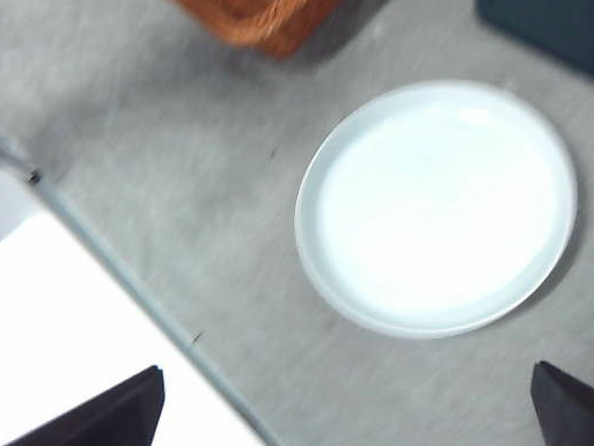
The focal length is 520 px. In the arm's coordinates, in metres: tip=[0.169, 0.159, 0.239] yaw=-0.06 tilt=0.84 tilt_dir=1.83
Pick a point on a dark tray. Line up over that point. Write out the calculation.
Dark tray: pixel (562, 15)
Where the gripper would land: (465, 444)
Gap right in the picture ≈ 0.097 m
Gap up in the picture ≈ 0.294 m
Picture right, in the arm's axes = (cos(yaw), sin(yaw)) = (cos(-0.06), sin(-0.06)) = (0.998, -0.060)
Picture up, in the arm's axes = (-sin(yaw), cos(yaw)) = (0.060, 0.998)
Move = gap right × picture right + gap up × picture up = 0.097 × (0.998, -0.060) + 0.294 × (0.060, 0.998) = (0.114, 0.288) m
New position = tip + move = (0.169, 0.159) + (0.114, 0.288) = (0.283, 0.447) m
Length of the move = √(0.114² + 0.288²) = 0.310 m
Lined up already (within 0.02 m)? 0.310 ≥ 0.02, so no
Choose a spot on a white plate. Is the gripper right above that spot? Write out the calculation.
White plate: pixel (435, 209)
Where the gripper would land: (465, 444)
Gap right in the picture ≈ -0.005 m
Gap up in the picture ≈ 0.154 m
Picture right, in the arm's axes = (cos(yaw), sin(yaw)) = (cos(-0.06), sin(-0.06)) = (0.998, -0.060)
Picture up, in the arm's axes = (-sin(yaw), cos(yaw)) = (0.060, 0.998)
Move = gap right × picture right + gap up × picture up = -0.005 × (0.998, -0.060) + 0.154 × (0.060, 0.998) = (0.004, 0.154) m
New position = tip + move = (0.169, 0.159) + (0.004, 0.154) = (0.173, 0.313) m
Length of the move = √(0.004² + 0.154²) = 0.154 m
Lined up (within 0.02 m)? 0.154 ≥ 0.02, so no
